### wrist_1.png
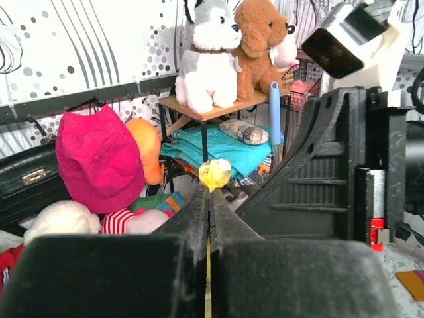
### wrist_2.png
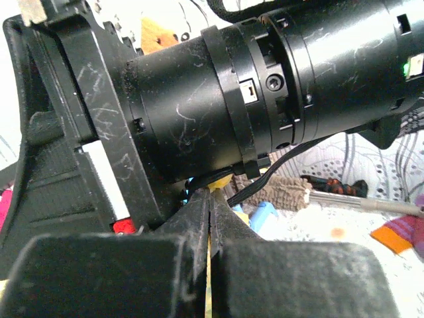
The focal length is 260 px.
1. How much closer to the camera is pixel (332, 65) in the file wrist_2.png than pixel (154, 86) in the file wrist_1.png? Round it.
59 centimetres
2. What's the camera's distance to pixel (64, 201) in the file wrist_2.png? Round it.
About 11 centimetres
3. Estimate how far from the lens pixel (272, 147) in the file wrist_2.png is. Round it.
About 12 centimetres
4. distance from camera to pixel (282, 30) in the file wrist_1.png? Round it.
About 57 centimetres
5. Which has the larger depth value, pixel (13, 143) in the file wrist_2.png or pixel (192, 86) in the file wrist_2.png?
Pixel (13, 143) in the file wrist_2.png
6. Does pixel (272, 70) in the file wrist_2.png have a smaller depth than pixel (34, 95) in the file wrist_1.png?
Yes
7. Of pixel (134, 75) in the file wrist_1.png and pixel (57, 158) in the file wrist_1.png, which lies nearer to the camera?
Pixel (57, 158) in the file wrist_1.png
